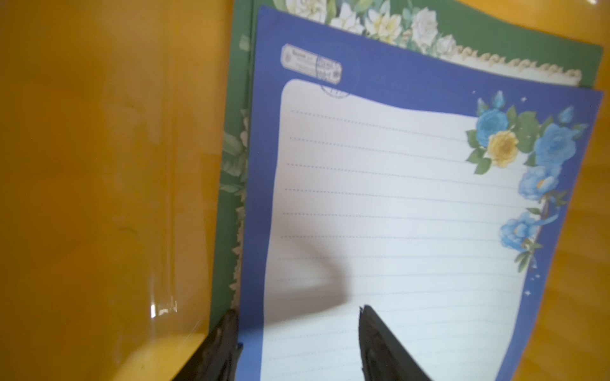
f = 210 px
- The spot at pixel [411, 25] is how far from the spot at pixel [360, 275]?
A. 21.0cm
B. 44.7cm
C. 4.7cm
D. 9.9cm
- D. 9.9cm
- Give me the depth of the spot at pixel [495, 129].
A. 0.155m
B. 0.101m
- B. 0.101m
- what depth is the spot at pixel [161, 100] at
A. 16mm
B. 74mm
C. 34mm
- B. 74mm
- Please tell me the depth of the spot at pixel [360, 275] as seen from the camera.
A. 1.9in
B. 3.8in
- B. 3.8in
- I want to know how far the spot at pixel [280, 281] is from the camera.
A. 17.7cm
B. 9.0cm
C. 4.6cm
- B. 9.0cm
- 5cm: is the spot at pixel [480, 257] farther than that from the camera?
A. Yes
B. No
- A. Yes
